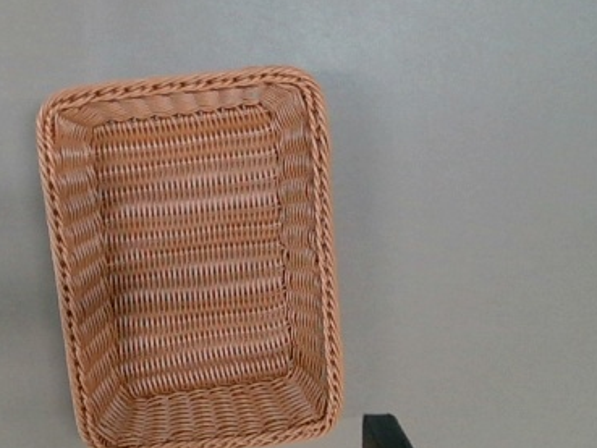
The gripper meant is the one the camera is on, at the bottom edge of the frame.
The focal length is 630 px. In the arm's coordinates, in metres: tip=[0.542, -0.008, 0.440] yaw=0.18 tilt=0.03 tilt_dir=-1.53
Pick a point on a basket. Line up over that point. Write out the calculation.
Basket: at (186, 181)
Going straight down, the gripper lands at: (207, 194)
Gap right in the image ≈ -0.018 m
Gap up in the image ≈ 0.012 m
Image right, in the arm's axes = (cos(yaw), sin(yaw)) = (cos(0.18), sin(0.18)) = (0.984, 0.179)
Image up, in the arm's axes = (-sin(yaw), cos(yaw)) = (-0.179, 0.984)
Move = gap right × image right + gap up × image up = -0.018 × (0.984, 0.179) + 0.012 × (-0.179, 0.984) = (-0.020, 0.009) m
New position = tip + move = (0.542, -0.008) + (-0.020, 0.009) = (0.522, 0.001) m
Length of the move = √((-0.020)² + 0.009²) = 0.022 m
Lined up before moving (within 0.02 m)? 0.022 ≥ 0.02, so no
